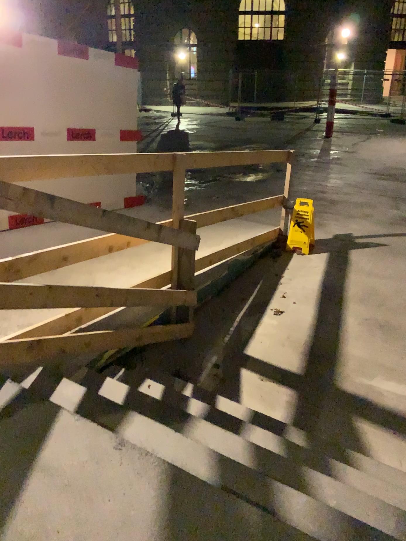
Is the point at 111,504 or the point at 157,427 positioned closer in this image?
the point at 111,504

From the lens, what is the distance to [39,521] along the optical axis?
1509mm

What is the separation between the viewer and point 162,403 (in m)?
2.60

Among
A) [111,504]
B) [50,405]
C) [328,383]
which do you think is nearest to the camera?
[111,504]

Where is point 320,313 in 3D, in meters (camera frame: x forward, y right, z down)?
(4.34, 1.09, 0.40)

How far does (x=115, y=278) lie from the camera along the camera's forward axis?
3.93 metres

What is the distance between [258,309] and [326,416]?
1.49 metres

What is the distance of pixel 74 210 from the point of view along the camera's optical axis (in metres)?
2.50

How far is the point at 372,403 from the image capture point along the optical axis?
322 cm

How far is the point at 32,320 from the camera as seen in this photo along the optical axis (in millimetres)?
2624

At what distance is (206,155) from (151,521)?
314cm

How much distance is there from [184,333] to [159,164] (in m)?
1.38

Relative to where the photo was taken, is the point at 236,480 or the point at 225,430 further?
the point at 225,430

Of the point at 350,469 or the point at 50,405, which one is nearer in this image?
the point at 50,405

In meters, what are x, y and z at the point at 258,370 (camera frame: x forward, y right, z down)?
(3.59, 0.43, 0.77)

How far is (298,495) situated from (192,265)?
262 centimetres

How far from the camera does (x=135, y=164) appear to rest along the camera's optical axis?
3.12 meters

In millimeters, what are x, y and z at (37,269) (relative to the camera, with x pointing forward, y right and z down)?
(3064, -1091, -4)

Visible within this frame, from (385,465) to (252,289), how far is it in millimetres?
2371

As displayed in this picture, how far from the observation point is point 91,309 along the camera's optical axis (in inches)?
115

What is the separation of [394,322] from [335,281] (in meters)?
0.89

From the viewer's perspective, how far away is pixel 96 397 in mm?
2340

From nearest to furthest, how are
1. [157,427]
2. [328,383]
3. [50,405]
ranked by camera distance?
1. [50,405]
2. [157,427]
3. [328,383]
